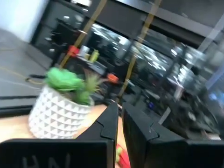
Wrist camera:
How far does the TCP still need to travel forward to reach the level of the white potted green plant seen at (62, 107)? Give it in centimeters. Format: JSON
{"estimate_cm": 21.6}
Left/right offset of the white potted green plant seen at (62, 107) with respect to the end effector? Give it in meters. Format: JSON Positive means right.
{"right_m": -0.109}
